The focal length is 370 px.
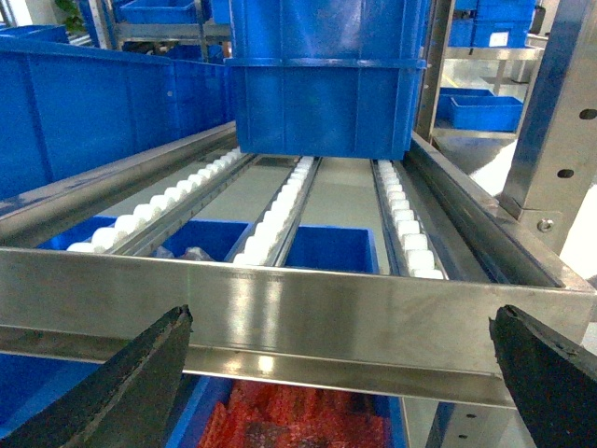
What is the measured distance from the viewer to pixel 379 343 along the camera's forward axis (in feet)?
0.841

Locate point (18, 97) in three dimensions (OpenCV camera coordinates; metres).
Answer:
(-0.304, -0.144, 0.399)

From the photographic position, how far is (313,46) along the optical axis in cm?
62.9

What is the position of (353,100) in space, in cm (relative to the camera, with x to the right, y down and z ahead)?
(8.6, -23.1, 65.3)

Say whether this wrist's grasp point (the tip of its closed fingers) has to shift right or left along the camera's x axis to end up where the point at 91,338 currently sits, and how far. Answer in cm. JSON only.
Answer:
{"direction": "left", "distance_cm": 17.2}

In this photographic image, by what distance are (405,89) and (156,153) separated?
42.6cm

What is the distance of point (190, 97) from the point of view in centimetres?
79.9

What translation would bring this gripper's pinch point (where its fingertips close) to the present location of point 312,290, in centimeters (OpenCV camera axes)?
(-0.4, 1.6, 15.0)

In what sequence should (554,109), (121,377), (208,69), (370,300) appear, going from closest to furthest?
(121,377), (370,300), (554,109), (208,69)

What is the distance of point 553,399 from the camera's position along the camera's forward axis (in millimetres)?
81

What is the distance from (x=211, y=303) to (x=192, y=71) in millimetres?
682

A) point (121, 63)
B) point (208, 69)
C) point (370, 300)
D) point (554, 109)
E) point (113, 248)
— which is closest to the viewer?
point (370, 300)

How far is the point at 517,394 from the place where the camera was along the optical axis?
0.087 meters

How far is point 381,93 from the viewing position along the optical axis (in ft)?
2.098

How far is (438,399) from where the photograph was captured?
25.4cm

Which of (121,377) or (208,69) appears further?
(208,69)

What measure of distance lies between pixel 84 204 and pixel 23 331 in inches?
6.84

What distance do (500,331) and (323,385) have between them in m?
0.196

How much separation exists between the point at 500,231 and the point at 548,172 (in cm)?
6.5

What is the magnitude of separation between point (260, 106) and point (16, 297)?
1.683ft

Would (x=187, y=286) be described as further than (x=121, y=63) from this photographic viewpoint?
No

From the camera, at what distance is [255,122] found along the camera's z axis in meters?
0.702

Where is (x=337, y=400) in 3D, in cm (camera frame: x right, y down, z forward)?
(6.3, 31.6, 70.0)

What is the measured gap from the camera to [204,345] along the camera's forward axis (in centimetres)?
27.6

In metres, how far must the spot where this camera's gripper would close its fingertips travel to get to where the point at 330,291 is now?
0.149

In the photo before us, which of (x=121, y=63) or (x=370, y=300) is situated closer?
(x=370, y=300)

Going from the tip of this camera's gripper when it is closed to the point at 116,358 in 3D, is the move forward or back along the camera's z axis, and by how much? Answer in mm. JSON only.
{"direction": "back", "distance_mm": 25}
